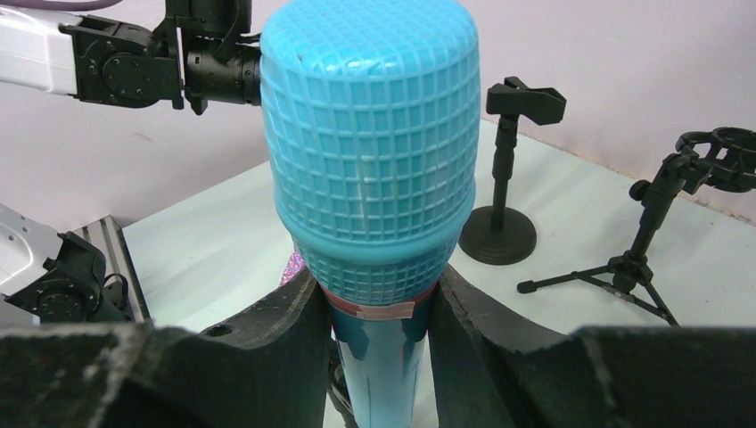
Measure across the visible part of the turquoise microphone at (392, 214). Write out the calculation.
True size ~ 3.8 cm
Endpoints: (278, 214), (469, 214)
Size in pixels = 469 - 278 = 191 px
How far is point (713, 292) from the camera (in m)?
0.45
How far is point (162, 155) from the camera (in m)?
0.73
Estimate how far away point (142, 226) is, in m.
0.68
